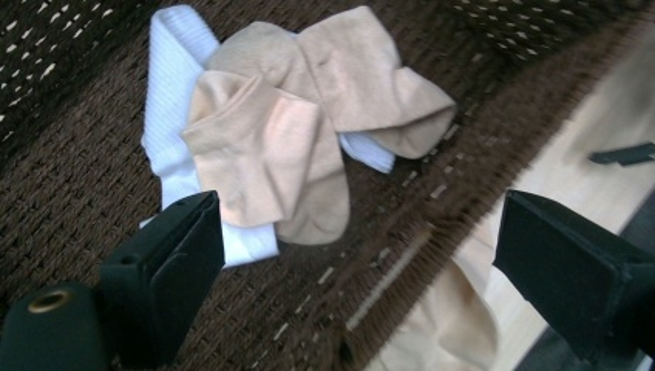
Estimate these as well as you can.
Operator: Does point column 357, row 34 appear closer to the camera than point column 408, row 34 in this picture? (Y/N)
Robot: Y.
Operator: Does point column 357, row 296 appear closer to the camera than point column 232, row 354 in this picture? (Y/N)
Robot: Y.
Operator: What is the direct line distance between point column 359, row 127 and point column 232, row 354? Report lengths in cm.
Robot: 18.9
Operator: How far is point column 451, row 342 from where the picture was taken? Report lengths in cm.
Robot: 25.6
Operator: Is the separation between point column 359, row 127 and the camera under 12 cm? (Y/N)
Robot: N.
